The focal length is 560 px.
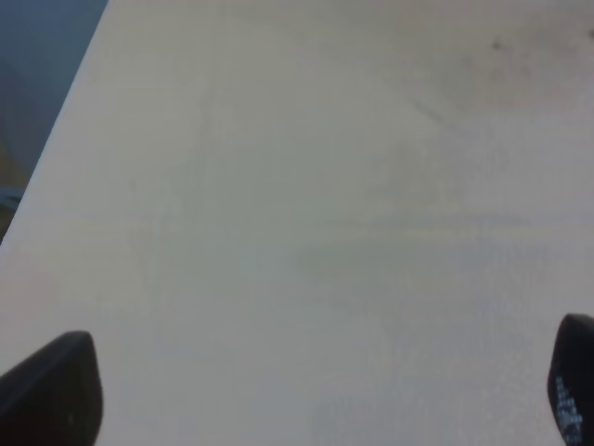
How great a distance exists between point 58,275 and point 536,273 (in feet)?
1.055

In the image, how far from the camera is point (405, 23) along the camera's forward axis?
50.8cm

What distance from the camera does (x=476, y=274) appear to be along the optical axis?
14.85 inches

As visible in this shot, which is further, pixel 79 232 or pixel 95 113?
pixel 95 113

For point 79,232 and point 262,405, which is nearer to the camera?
point 262,405

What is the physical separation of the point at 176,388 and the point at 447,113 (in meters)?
0.289

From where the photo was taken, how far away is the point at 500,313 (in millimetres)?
362

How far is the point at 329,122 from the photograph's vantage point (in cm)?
45.3

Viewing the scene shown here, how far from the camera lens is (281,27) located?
20.21 inches

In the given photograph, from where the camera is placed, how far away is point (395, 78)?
47.4cm

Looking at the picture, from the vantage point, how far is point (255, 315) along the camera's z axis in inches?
14.52

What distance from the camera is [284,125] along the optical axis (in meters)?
0.453

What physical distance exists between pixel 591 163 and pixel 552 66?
0.100 metres

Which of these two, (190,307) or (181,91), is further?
(181,91)

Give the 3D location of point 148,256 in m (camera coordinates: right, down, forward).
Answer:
(-0.103, 0.026, 0.396)

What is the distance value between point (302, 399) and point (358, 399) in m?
0.034

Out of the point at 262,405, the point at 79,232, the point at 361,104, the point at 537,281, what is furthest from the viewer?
the point at 361,104

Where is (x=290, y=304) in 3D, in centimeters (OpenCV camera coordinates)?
(-0.3, 5.5, 37.2)

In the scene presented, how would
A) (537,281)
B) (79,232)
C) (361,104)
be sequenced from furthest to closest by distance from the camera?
(361,104) → (79,232) → (537,281)

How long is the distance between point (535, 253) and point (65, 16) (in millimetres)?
540

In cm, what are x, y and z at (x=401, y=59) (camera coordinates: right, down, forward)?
(9.0, -13.8, 48.6)

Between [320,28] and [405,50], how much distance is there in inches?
3.12

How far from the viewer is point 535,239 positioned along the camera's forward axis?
0.389m
